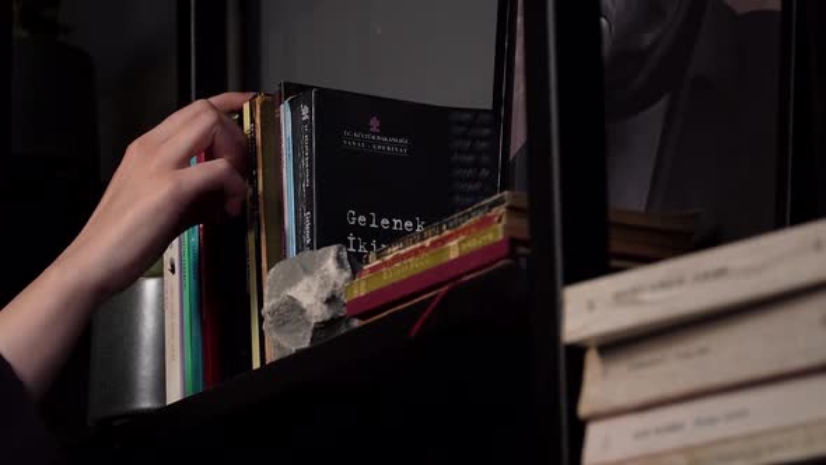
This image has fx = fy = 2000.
3D distance between the spot at pixel <305, 181> and the red book spine @ <429, 279>:
25 cm
the horizontal book stack @ <440, 254> depth estimate:
130 cm
the red book spine @ <429, 279> camera range:
131 cm
deeper object, the spot at pixel <513, 251> vs the spot at pixel <305, 181>:
the spot at pixel <305, 181>
closest to lens, the spot at pixel <443, 48> or the book with gelenek text @ <380, 167>:
the book with gelenek text @ <380, 167>
